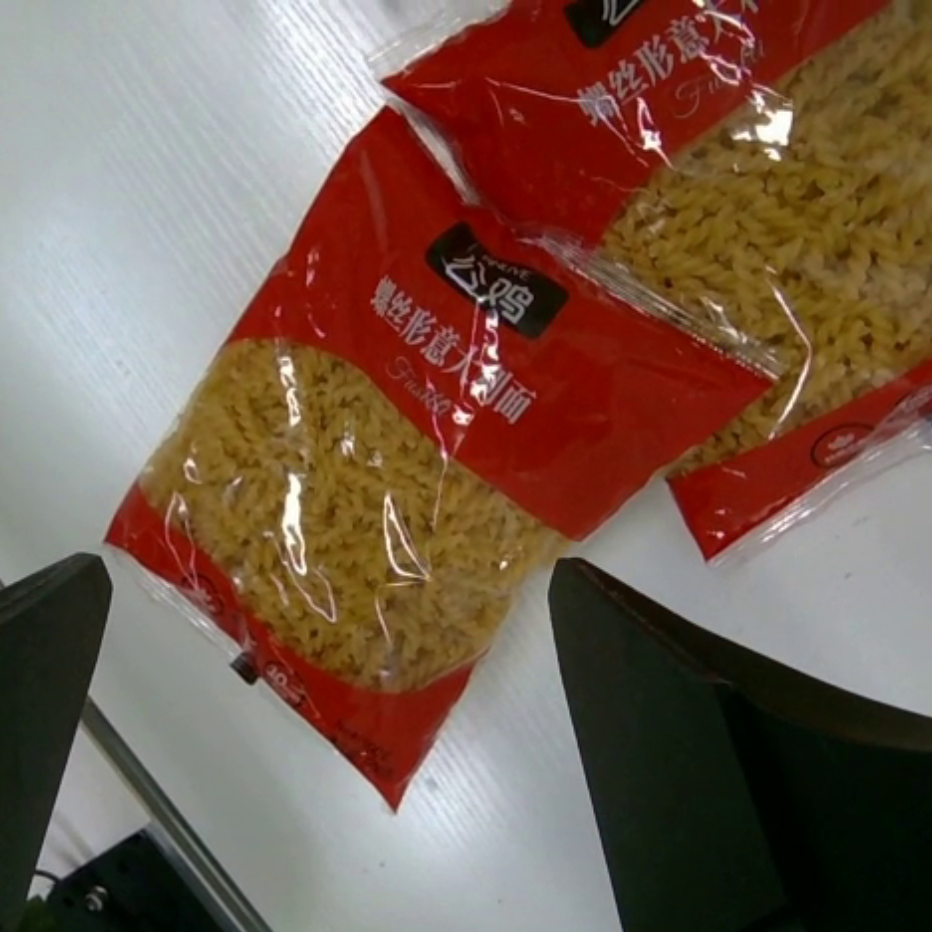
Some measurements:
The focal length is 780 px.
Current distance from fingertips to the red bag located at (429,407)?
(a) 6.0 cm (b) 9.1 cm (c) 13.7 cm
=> c
